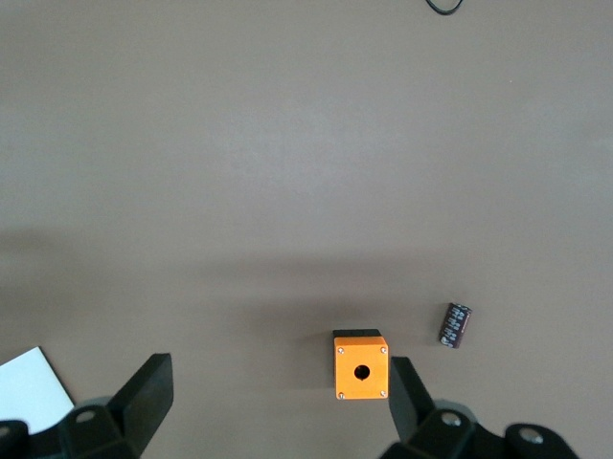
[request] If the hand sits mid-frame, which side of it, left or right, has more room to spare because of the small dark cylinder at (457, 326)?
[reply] left
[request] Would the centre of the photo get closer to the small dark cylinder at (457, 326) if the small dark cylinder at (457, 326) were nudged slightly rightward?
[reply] no
